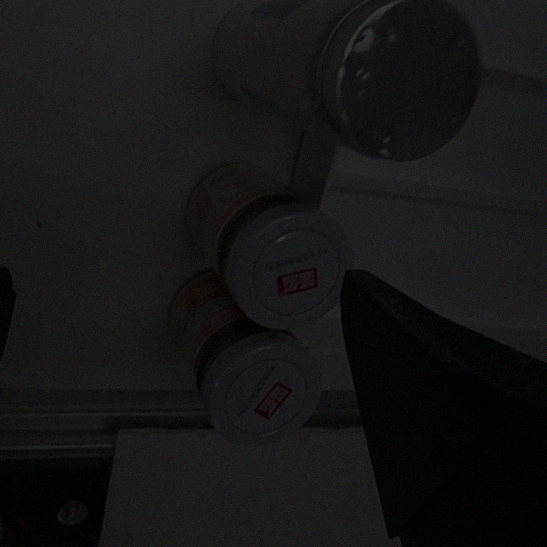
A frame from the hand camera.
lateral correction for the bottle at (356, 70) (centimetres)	right 5.9
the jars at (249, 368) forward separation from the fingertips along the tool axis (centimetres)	4.5
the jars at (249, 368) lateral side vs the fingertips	right
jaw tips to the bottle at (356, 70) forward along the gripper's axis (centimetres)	8.1
